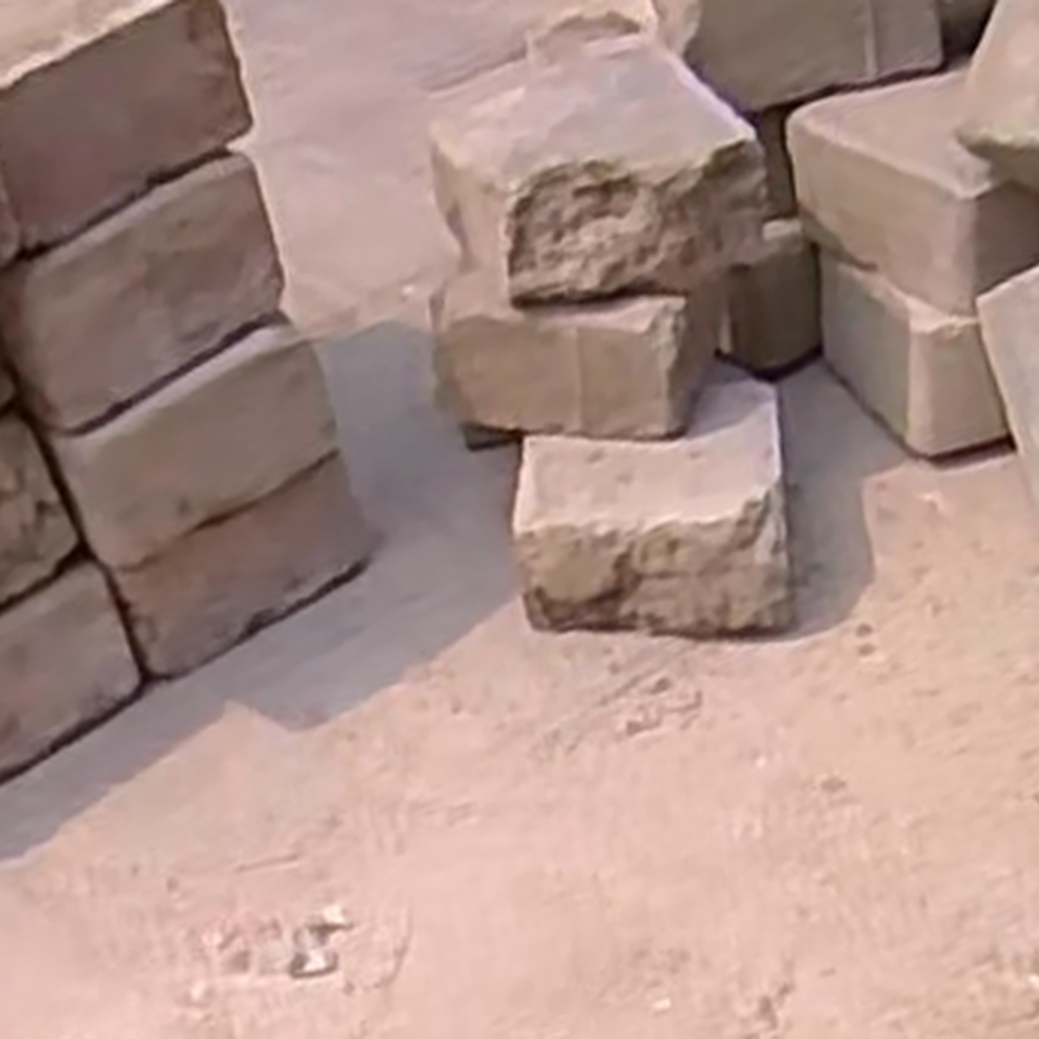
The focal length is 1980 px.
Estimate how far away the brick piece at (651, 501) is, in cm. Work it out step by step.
Edges: (511, 508), (786, 508)
True size ~ 11.1 cm
Apparent size = 786 - 511 = 275 px
Depth = focal length * true size / apparent size = 1980 * 11.1 / 275 = 79.9 cm
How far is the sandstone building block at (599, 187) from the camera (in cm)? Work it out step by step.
Edges: (433, 170), (766, 170)
True size ~ 13.2 cm
Apparent size = 766 - 433 = 333 px
Depth = focal length * true size / apparent size = 1980 * 13.2 / 333 = 78.5 cm
